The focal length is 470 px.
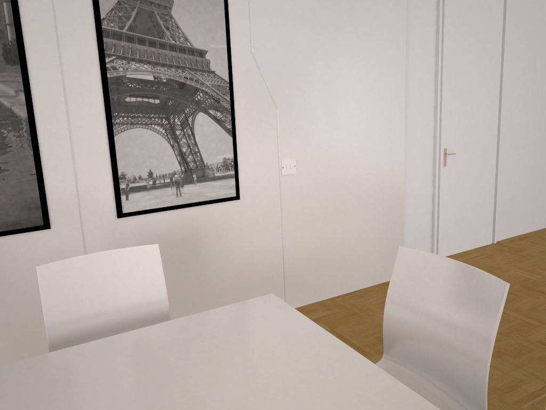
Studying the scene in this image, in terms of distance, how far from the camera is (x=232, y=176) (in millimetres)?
3055

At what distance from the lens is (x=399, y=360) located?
1.86m

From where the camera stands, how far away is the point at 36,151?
2495 mm

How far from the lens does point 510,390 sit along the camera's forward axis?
2.42m

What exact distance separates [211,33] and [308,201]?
1.32m

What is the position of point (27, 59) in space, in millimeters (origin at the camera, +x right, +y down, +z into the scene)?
(-1254, -693, 2419)

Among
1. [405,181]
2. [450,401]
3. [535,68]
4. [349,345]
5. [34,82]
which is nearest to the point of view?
[450,401]

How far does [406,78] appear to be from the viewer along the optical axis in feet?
12.7

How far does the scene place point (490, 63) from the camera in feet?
14.1

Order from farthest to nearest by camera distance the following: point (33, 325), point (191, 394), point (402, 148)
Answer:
point (402, 148), point (33, 325), point (191, 394)

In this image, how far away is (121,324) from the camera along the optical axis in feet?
6.36

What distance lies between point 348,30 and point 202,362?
8.57 ft

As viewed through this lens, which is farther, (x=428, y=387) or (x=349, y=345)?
(x=349, y=345)

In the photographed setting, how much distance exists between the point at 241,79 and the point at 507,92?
9.46 ft

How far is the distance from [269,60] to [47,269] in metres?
1.91

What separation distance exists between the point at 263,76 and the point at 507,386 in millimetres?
2265

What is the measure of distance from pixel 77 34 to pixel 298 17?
4.58 ft

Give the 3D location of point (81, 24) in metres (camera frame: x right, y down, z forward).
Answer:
(-1.02, -0.91, 2.51)

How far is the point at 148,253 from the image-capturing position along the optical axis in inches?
78.9

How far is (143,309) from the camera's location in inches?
77.7

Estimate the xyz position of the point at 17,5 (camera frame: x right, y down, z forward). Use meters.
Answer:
(-1.27, -0.95, 2.35)

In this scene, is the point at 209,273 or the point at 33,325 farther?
the point at 209,273
